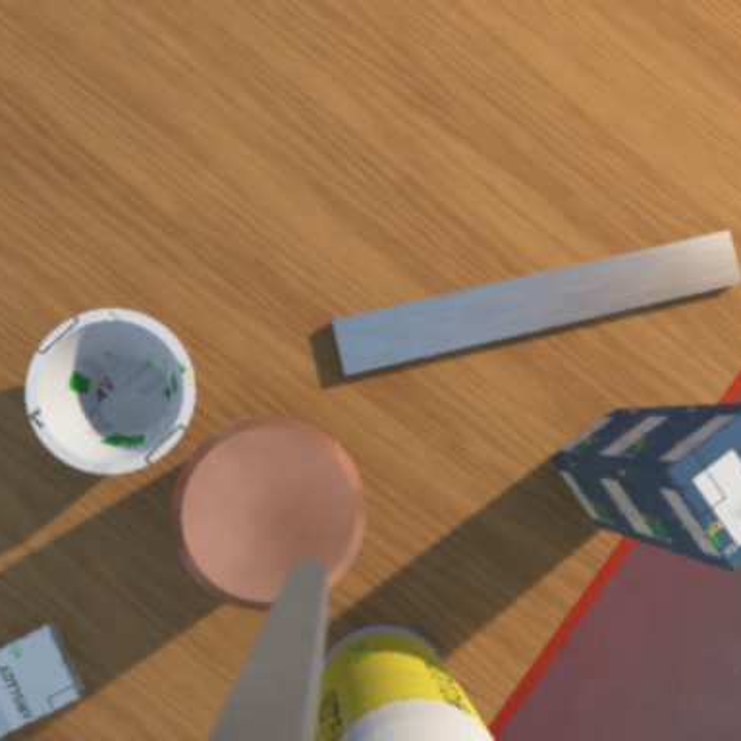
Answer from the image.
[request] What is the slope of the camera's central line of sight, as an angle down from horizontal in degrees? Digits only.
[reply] 83
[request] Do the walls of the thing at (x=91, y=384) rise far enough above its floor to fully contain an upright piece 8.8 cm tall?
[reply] no
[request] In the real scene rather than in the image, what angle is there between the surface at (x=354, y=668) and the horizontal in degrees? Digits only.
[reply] 90
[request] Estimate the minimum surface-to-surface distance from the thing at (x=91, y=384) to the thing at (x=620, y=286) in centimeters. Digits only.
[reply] 7.4
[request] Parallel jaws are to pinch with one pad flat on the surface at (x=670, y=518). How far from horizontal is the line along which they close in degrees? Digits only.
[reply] 0
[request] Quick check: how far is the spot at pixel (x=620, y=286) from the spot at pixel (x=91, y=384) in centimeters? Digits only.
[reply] 26.3
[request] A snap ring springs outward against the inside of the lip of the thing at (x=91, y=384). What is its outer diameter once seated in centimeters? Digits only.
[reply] 6.0
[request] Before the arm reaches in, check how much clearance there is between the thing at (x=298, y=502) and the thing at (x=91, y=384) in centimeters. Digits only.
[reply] 1.3
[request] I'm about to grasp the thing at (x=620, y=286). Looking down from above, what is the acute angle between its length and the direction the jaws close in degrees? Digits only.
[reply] 15
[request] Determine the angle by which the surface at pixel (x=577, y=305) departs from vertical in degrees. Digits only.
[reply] 90
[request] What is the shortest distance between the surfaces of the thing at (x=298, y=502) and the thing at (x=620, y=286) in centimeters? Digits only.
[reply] 3.0
